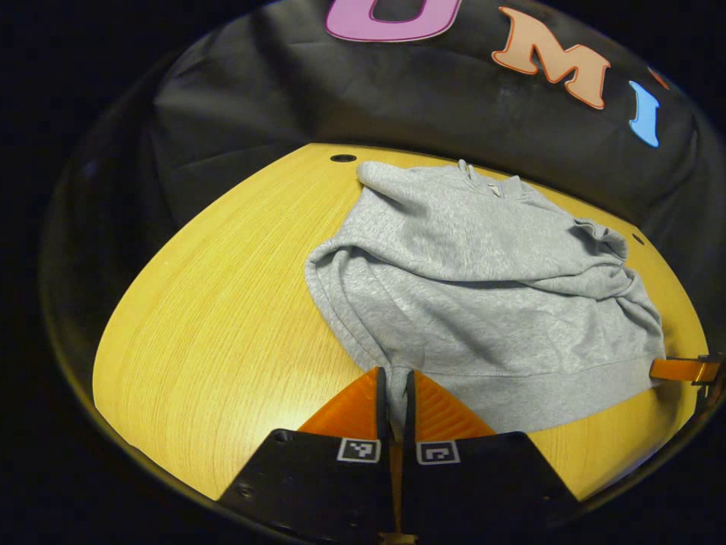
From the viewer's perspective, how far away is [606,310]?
0.161 metres

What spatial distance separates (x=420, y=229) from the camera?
0.218m

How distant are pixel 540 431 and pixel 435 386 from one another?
3.80 inches

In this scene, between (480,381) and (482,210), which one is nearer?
(480,381)

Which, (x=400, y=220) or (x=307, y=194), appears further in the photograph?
(x=307, y=194)

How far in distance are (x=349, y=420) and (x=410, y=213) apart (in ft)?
0.713

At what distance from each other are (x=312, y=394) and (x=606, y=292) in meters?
0.314

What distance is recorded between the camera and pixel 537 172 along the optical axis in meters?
0.444

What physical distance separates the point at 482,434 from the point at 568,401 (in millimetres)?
113

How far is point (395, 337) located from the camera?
15.2 centimetres

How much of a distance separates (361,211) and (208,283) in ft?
0.581

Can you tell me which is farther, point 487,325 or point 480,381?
point 487,325

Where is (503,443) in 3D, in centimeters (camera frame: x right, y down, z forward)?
(4.5, 6.9, 5.3)

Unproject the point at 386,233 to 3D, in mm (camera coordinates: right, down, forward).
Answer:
(22, -43, 231)

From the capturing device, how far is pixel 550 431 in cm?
9.4

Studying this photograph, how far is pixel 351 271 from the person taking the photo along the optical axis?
199mm

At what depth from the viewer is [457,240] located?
196 millimetres

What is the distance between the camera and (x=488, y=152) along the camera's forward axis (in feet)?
1.457

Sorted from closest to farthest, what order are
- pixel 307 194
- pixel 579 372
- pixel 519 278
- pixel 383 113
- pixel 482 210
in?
1. pixel 579 372
2. pixel 519 278
3. pixel 482 210
4. pixel 307 194
5. pixel 383 113

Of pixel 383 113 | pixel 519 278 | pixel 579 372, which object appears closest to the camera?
pixel 579 372

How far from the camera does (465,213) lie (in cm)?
21.5

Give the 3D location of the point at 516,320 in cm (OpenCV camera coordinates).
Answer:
(11.9, 4.3, 15.9)

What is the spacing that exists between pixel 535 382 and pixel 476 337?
0.199ft
